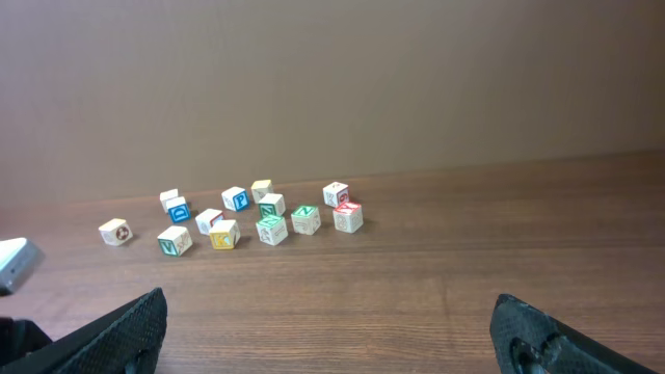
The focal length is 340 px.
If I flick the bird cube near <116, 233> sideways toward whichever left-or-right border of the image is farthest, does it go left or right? right
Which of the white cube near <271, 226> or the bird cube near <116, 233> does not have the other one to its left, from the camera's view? the bird cube
